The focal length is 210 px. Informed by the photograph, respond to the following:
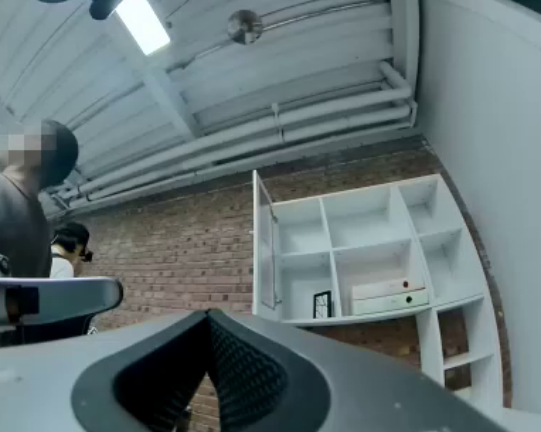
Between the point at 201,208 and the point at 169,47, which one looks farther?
the point at 201,208

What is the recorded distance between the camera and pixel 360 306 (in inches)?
35.03

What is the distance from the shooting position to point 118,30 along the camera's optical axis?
2.863ft

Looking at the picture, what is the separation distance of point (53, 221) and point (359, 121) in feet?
13.654

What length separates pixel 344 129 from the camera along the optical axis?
1605mm

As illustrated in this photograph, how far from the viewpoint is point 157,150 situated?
6.512ft

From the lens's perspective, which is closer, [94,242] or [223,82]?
[223,82]

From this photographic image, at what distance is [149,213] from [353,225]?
5.941 ft

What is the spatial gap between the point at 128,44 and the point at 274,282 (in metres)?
1.714

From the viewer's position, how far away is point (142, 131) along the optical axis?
1.755m

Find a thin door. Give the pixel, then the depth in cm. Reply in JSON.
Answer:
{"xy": [258, 244], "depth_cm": 83.0}

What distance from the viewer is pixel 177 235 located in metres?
1.682

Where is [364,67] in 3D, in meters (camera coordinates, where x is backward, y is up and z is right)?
(-1.519, 1.159, 0.813)

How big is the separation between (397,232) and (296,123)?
1.016m

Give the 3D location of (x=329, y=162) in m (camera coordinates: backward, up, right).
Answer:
(-1.732, 0.425, 0.481)

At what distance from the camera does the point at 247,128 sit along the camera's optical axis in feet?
4.862

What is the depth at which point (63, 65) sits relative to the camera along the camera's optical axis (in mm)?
1002
